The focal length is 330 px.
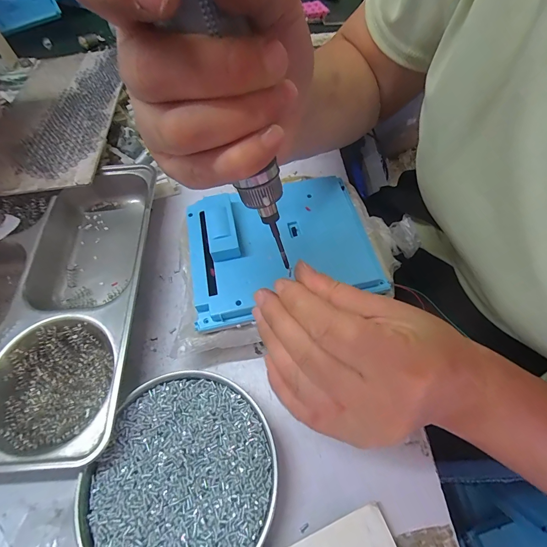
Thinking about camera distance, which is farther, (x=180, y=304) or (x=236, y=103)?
(x=180, y=304)

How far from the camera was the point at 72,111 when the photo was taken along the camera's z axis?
39.6 centimetres

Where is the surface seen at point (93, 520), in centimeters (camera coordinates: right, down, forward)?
(-12.1, 16.5, 24.0)

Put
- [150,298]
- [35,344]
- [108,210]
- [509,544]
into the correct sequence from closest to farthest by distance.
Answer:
[35,344], [150,298], [108,210], [509,544]

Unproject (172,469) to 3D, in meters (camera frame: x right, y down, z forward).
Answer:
(-0.074, 0.141, 0.254)

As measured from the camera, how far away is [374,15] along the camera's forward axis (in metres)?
0.254

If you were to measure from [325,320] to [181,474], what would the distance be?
0.177 m

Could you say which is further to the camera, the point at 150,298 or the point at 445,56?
the point at 150,298

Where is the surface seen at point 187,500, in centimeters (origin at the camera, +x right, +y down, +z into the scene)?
(-6.0, 15.7, 24.6)

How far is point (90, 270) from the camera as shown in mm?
346

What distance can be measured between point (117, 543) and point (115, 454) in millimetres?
51

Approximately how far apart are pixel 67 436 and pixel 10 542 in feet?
0.239

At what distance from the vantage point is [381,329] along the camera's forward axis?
16.0cm

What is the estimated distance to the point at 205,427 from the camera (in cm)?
26.6

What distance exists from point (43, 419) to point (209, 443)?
0.130 metres

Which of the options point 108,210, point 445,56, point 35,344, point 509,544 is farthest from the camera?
point 509,544

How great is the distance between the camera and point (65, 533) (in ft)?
0.828

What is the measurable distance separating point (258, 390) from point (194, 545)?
106 millimetres

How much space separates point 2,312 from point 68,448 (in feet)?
0.564

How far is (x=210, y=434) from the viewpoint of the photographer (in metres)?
0.265

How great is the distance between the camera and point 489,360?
0.201 meters

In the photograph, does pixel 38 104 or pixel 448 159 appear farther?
pixel 38 104

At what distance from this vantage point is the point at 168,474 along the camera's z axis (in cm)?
25.3
